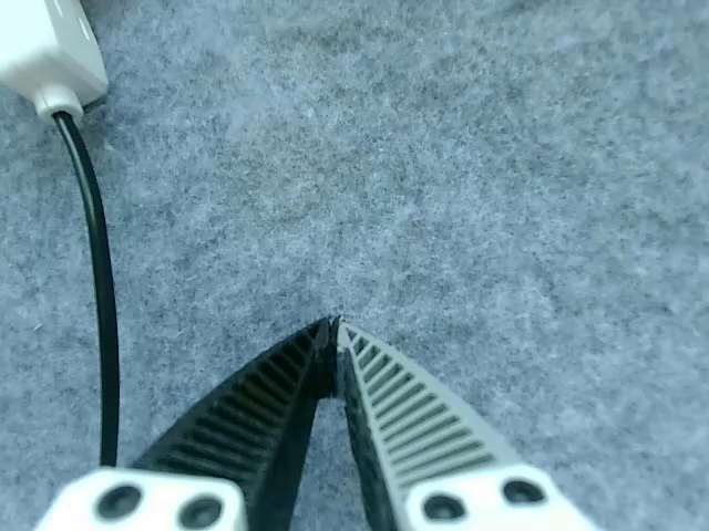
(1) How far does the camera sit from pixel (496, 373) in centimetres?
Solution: 12.1 centimeters
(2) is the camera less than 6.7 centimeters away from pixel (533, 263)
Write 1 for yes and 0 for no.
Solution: 0
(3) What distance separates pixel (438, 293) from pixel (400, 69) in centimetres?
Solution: 5.8 centimeters
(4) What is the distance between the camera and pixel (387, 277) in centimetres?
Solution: 12.7 centimeters
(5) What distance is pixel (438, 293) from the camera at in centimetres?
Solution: 12.4 centimeters
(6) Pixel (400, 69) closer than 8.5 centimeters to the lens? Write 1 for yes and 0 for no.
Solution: 0
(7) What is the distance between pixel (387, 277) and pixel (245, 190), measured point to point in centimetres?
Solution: 4.5 centimeters
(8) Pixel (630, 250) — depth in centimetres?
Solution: 11.6 centimeters
